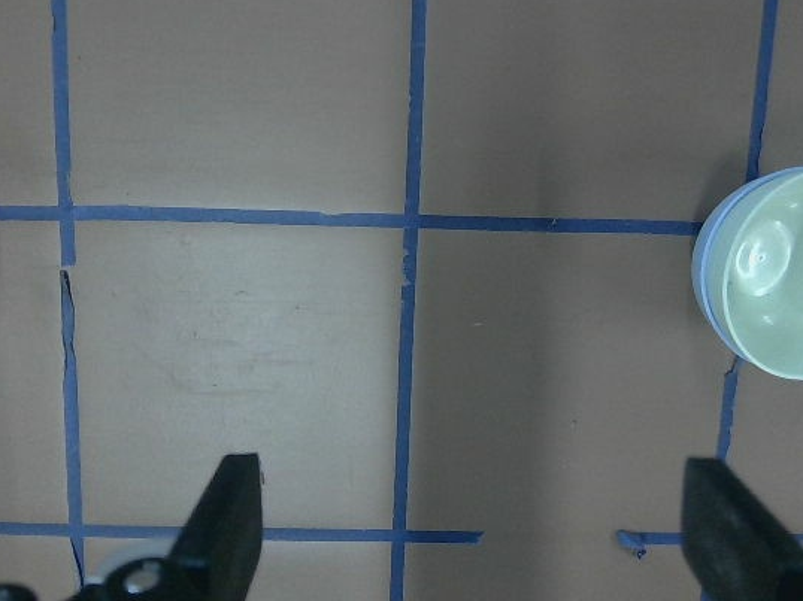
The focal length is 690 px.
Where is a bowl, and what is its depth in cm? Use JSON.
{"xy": [781, 254], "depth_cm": 48.5}
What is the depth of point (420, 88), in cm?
47.4
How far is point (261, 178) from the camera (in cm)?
48.1
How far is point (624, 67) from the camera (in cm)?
47.4
